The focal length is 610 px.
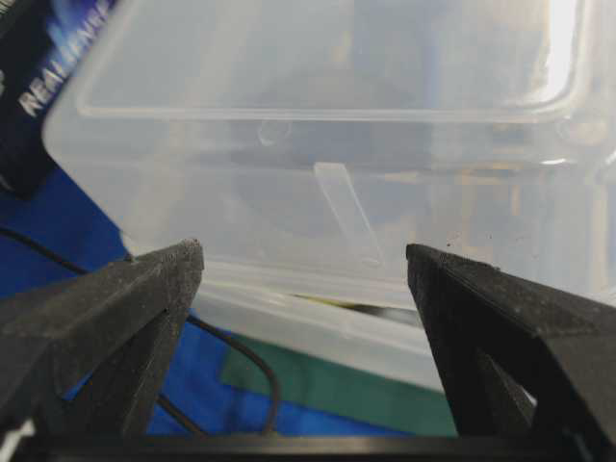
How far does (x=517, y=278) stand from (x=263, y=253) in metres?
0.165

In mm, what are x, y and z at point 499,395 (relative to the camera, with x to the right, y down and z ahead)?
(42, 35, 126)

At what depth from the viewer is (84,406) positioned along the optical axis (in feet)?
0.411

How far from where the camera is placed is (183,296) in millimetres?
150

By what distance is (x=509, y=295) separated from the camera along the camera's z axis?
0.111 meters

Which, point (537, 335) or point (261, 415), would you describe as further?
point (261, 415)

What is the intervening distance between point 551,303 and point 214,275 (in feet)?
0.588

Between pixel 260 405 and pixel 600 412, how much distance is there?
219 mm

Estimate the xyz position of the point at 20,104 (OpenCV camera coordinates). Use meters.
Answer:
(-0.131, -0.058, 0.288)

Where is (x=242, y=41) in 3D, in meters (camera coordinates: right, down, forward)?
(-0.030, -0.102, 0.337)

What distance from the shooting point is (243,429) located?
282mm

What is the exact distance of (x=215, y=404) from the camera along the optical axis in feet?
0.937

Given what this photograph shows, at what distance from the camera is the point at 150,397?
131mm

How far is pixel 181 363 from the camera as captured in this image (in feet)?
0.968

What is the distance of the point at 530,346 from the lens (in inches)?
3.62

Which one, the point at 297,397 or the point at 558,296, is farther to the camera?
the point at 297,397

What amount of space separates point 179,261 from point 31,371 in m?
0.058

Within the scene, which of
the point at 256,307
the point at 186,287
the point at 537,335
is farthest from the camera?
the point at 256,307

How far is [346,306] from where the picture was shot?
27.2 centimetres

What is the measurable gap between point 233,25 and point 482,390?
0.873 feet

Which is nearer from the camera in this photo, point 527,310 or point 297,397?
point 527,310

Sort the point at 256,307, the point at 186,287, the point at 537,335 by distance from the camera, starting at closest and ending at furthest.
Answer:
the point at 537,335, the point at 186,287, the point at 256,307

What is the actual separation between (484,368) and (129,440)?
7.7 cm
